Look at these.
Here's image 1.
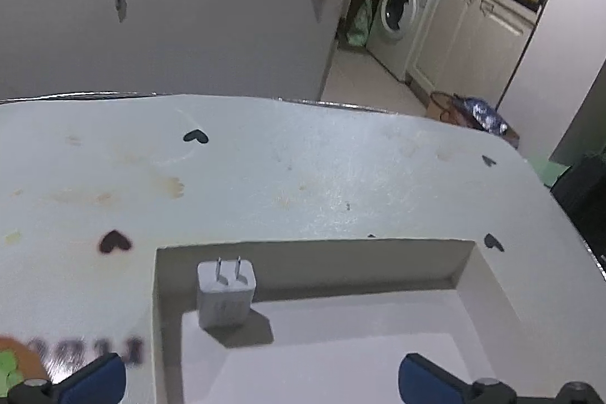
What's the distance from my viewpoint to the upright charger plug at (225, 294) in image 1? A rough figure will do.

Estimated at 26 centimeters.

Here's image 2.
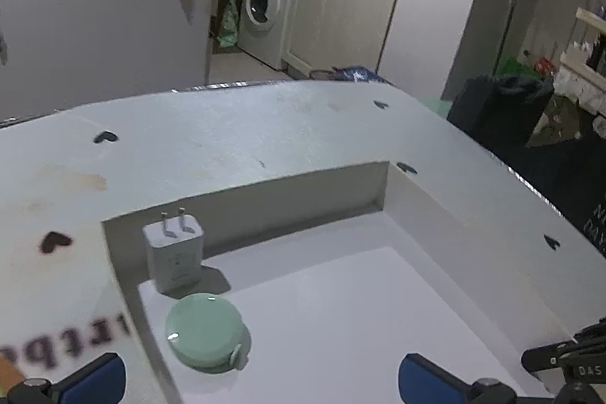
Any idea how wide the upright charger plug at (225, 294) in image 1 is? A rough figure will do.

Probably around 4 centimeters.

